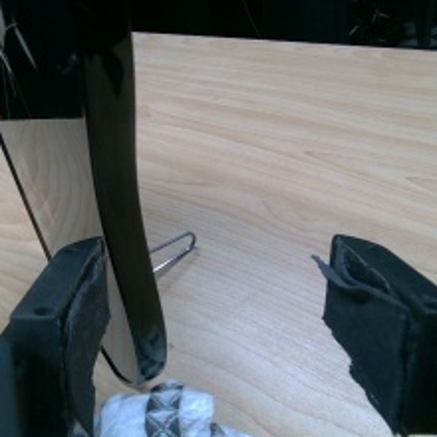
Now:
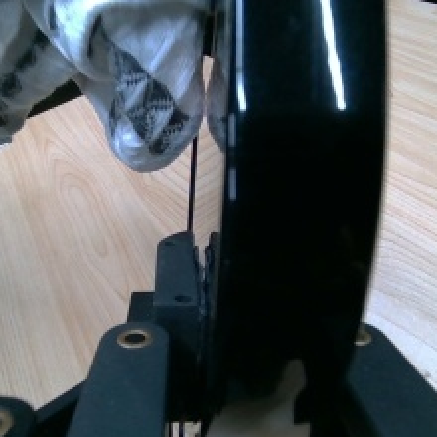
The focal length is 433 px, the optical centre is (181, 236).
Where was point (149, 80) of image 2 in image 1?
moved
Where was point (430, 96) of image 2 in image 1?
[179, 109]
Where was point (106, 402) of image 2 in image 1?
on the gripper
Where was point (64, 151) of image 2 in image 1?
out of view
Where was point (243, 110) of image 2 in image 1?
moved
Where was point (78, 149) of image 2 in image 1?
out of view
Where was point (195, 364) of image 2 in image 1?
on the gripper
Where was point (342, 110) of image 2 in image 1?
moved
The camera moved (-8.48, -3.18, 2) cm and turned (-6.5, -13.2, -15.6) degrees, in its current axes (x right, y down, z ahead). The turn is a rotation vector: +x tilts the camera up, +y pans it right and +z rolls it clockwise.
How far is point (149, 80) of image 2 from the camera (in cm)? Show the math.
In image 1: it moved, so can't triangulate
Depth by eye: about 10.9 cm
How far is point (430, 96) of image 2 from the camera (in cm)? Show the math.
In image 1: (179, 109)
Lens distortion: small
Corrected for the turn = (179, 109) rotated by (6.5, 13.2, 15.6) degrees = (326, 67)
Shift in x = 326 - 430 = -104 px
Pixels from centre = 326 - 181 = 145 px
Depth = (focal length * move right - pixels from centre * move ahead) / shift = (433 * (-8.48) - 145 * 2) / (-104) = (-3671.84 - 290) / (-104) = -3961.84 / (-104) = 38.1 cm
